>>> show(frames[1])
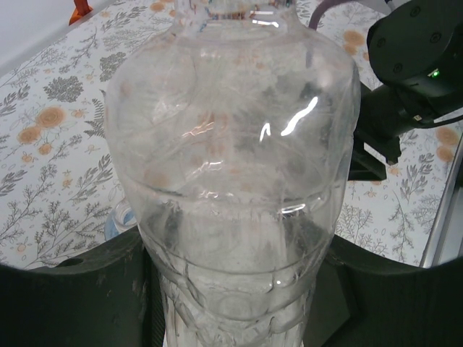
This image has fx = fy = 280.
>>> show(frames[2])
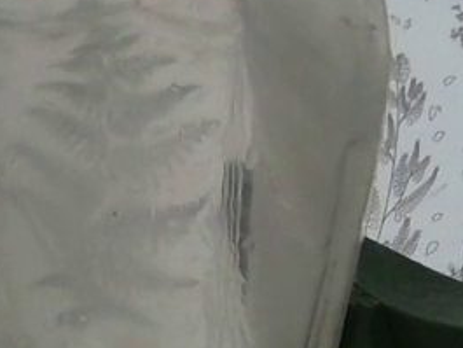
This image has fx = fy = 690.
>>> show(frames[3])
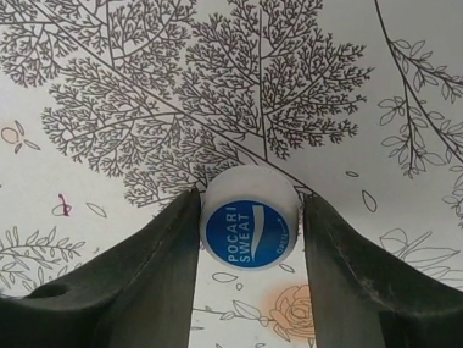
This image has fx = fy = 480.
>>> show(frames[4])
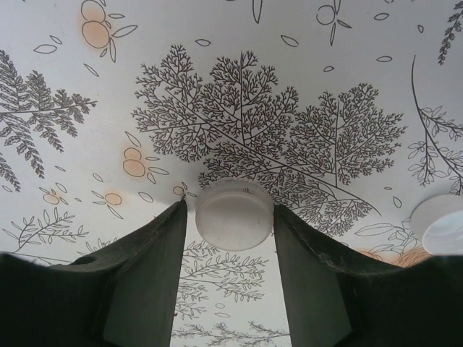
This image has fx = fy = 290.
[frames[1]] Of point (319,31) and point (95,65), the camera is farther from point (319,31).
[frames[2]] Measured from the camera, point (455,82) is 13 inches away.
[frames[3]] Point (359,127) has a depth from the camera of 5 inches.
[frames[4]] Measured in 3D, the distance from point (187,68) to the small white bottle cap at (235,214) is 3 inches.
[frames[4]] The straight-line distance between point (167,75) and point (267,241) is 4 inches.
